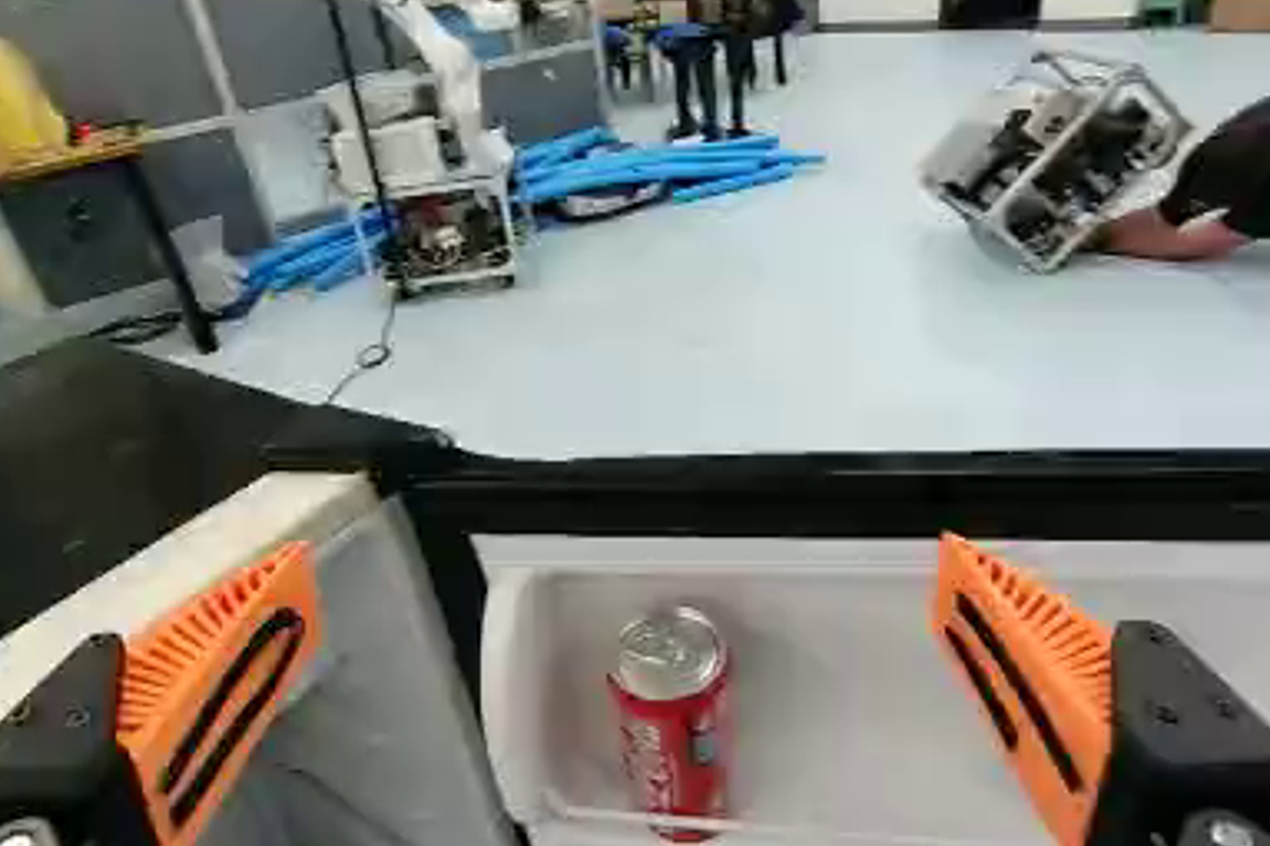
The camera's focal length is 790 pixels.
Tell me if the red can at (668,731) is wider than 6.9 cm. nope
I'd like the distance from the camera to the red can at (668,731). Reply in plain English. Approximately 34.5 cm.
I need the length of the red can at (668,731). Reply in plain English. Roughly 9.8 cm.
